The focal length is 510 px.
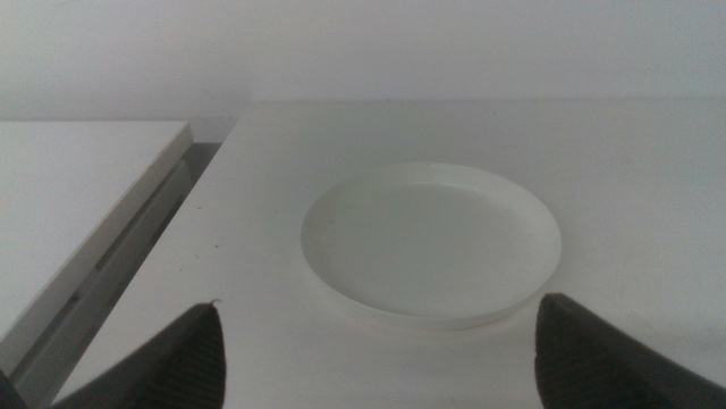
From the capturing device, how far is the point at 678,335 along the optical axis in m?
0.30

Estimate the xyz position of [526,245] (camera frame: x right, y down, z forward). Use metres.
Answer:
(0.121, 0.030, 0.377)

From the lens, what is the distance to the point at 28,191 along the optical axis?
0.47 metres

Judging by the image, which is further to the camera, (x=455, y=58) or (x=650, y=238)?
(x=455, y=58)

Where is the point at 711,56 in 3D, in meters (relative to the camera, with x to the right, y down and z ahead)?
(0.380, -0.161, 0.559)

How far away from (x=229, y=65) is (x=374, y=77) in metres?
0.17

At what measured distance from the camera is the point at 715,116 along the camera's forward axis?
54.5 cm

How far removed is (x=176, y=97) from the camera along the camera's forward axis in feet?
2.06

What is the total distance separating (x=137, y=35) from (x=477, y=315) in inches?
19.66

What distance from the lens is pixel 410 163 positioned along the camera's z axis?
0.45 meters

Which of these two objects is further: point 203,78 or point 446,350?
point 203,78

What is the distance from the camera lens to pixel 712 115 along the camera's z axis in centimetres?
54.6

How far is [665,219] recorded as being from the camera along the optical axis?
0.40m

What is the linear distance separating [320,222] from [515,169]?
19.0 centimetres

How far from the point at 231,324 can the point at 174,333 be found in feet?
0.78

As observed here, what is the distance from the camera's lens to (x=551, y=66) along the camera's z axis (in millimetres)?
576

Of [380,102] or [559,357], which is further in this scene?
[380,102]

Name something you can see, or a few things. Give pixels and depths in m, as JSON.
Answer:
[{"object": "white bowl", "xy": [431, 241], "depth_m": 0.386}]
